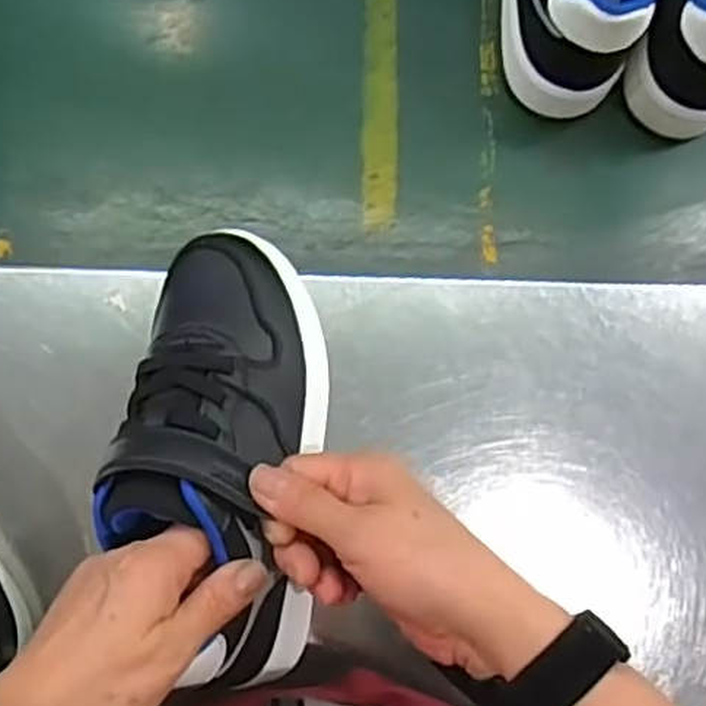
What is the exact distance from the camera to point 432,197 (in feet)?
1.742

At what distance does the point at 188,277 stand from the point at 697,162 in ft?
1.109

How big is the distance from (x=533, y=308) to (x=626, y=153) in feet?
0.455

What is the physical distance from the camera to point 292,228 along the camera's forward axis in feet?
1.674

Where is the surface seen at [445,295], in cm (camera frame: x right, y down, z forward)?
(5.1, -2.7, 48.8)

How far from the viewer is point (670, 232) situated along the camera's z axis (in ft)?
1.827

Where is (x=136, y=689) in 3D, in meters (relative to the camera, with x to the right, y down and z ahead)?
(-0.083, 0.129, 0.301)

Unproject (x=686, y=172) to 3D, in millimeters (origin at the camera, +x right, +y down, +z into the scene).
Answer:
(206, -105, 567)

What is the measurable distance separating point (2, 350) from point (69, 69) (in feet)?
0.687

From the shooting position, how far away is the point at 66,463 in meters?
0.440

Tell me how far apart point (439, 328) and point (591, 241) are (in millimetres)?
132

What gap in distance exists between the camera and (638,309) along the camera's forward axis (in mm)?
505

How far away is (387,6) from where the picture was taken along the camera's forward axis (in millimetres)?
551

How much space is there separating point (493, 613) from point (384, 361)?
0.197 m

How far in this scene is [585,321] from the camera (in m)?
0.499

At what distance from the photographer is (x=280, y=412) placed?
391 millimetres

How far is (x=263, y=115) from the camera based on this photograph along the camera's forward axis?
1.908 feet
